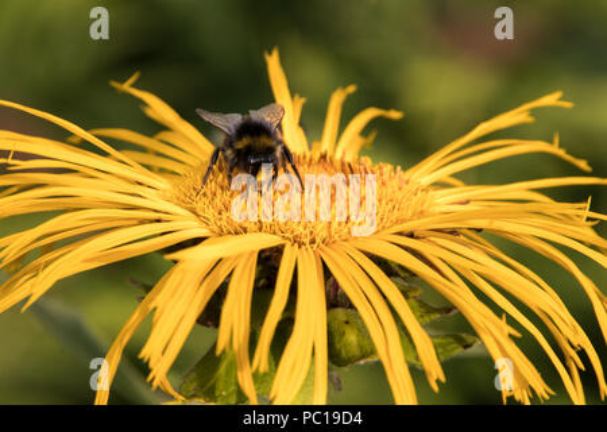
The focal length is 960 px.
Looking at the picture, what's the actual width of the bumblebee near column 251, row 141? 0.5in
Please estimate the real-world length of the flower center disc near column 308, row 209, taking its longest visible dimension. 1.5in
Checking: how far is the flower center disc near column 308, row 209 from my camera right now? 5.5in
